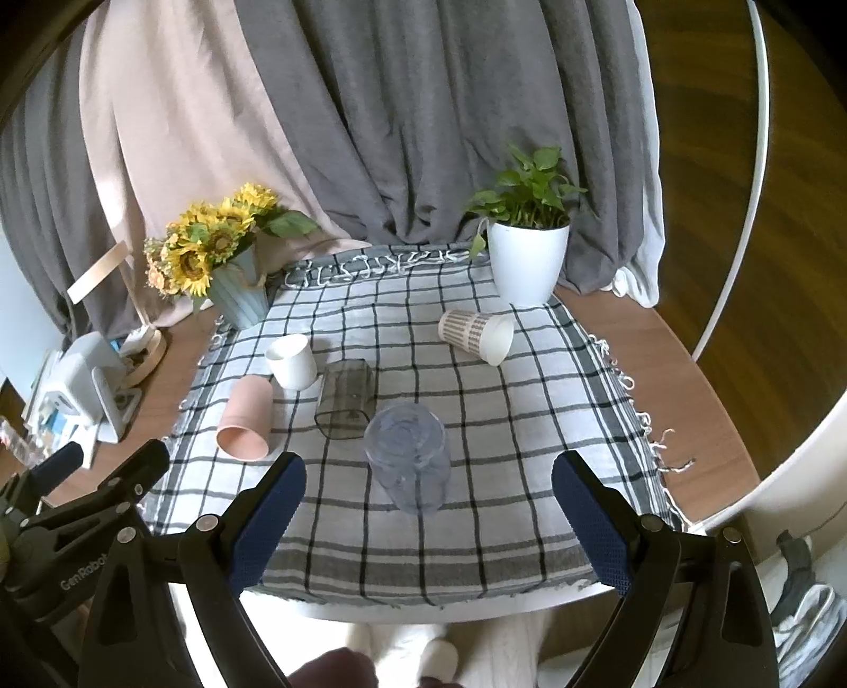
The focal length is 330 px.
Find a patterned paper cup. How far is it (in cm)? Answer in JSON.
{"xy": [483, 335], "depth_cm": 42.8}
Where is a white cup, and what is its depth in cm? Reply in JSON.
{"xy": [289, 356], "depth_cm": 45.4}
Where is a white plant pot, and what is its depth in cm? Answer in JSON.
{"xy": [528, 259], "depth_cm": 48.0}
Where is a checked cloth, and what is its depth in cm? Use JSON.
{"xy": [501, 536], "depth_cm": 29.4}
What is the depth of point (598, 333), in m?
0.49
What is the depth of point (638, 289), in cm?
54.5
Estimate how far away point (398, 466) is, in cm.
23.7
